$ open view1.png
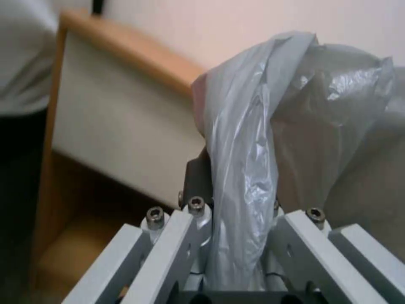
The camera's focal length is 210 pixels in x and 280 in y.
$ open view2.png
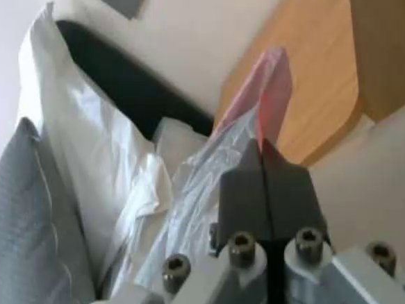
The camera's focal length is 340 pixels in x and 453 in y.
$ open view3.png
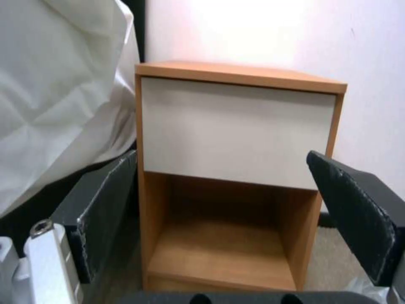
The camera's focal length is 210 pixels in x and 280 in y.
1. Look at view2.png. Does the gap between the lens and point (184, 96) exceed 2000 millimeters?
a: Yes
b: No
b
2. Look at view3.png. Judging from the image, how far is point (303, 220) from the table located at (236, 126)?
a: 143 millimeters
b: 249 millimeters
b
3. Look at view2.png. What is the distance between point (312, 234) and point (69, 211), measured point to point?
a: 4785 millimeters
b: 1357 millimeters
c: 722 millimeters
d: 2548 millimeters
c
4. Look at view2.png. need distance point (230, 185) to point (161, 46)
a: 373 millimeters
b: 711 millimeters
b
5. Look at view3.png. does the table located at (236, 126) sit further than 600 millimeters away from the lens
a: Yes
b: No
b
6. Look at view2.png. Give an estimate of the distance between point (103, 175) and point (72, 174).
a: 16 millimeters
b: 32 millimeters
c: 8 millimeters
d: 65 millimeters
d
